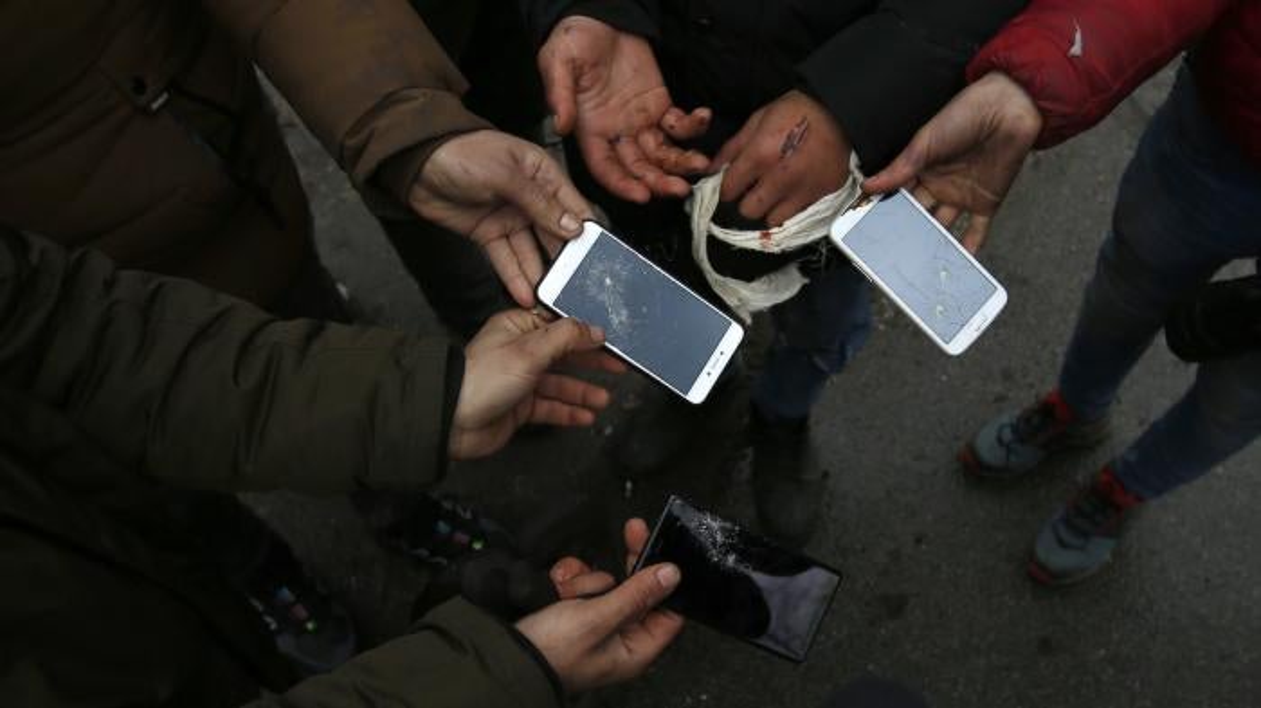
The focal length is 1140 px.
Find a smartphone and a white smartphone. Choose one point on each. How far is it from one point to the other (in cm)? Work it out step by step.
Smartphone: at (741, 580), depth ≈ 85.2 cm
White smartphone: at (642, 312), depth ≈ 85.0 cm
Difference in the image plane ≈ 21.3 cm
Depth difference = 85.2 - 85.0 = 0.2 cm
Total distance = √(difference in the image plane² + depth difference²) = √(21.3² + 0.2²) = 21.3 cm
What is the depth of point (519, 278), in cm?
84.9
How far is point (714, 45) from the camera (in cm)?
78.4
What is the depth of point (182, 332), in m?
0.72
